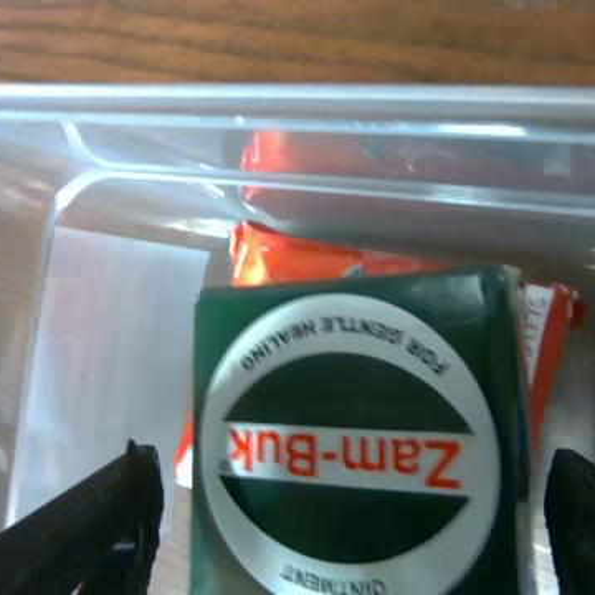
* **end-effector offset to the green Zam-Buk box seen at x=361, y=461 (mm; use signs: + is left and up and forward):** -1, 7, 0
